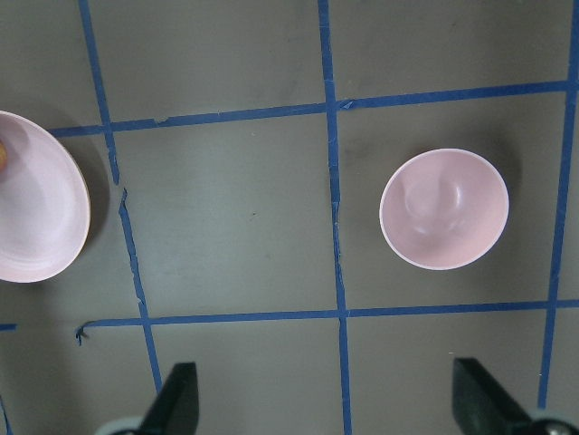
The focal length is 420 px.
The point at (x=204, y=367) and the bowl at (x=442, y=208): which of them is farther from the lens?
the point at (x=204, y=367)
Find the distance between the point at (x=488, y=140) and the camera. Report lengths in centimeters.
43.0 cm
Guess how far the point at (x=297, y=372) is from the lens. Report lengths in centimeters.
52.6 cm
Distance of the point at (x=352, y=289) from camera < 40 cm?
no
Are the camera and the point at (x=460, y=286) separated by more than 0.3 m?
yes
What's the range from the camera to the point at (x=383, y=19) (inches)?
15.9 in
